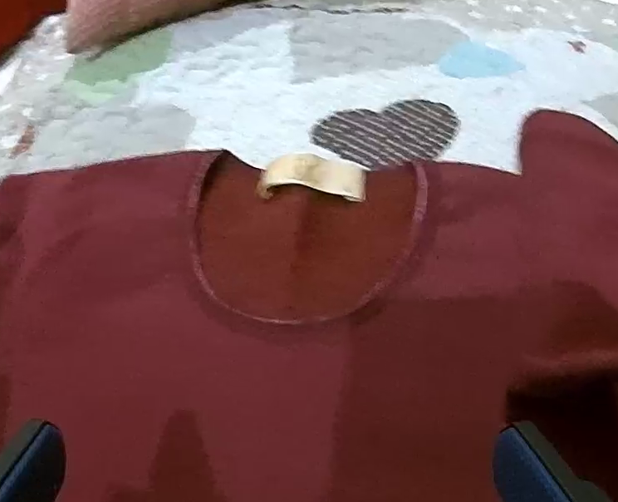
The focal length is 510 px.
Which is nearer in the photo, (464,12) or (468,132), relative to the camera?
(468,132)

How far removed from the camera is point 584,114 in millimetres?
261

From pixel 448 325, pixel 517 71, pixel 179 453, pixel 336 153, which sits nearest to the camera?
pixel 179 453

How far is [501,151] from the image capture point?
0.24 metres

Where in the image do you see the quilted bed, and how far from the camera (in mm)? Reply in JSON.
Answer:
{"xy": [581, 41], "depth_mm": 340}

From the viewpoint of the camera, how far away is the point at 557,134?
0.612 feet

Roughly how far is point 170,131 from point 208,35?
0.10 metres

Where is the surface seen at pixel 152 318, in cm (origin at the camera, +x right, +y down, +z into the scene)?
(-5.8, 2.5, 18.4)

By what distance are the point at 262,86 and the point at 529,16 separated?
246 mm

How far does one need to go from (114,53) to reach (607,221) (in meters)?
0.34

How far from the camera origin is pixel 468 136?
0.25 meters

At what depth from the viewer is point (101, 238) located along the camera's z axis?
0.21 meters

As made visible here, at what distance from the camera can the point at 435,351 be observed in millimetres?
165

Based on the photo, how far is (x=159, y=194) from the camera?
230 mm

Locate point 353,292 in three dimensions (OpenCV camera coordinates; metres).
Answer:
(0.016, 0.015, 0.185)

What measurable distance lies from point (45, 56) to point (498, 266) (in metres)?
0.41

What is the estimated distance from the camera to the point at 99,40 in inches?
13.09

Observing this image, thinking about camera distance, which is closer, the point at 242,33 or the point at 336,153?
the point at 336,153
